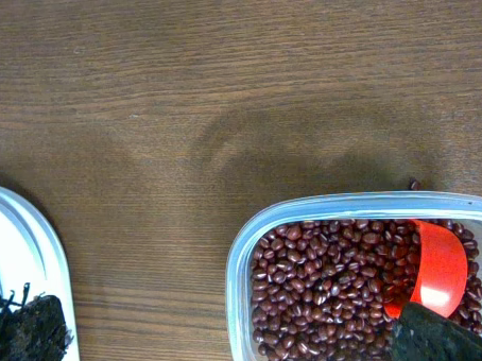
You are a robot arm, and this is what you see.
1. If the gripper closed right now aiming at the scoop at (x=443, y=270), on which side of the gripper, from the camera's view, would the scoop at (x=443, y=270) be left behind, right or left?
right
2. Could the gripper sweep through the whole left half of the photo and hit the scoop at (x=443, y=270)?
no
